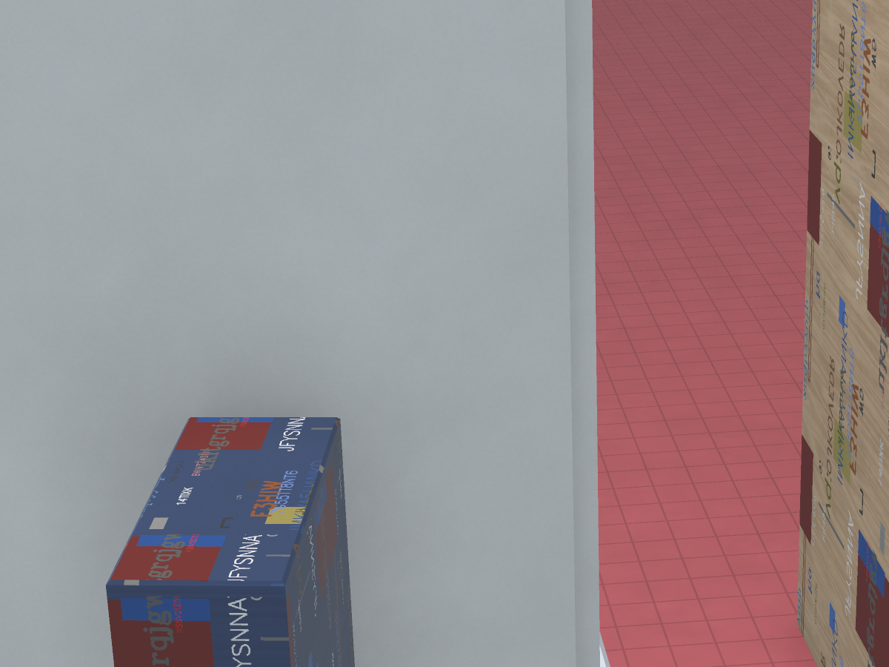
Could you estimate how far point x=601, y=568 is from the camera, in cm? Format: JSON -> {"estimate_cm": 221.9}
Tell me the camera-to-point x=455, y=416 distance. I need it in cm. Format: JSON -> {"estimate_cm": 53.7}
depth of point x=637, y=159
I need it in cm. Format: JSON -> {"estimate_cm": 361.0}
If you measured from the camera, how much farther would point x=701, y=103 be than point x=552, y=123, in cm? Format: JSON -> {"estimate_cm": 342.2}
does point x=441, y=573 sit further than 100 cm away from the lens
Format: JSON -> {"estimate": false}
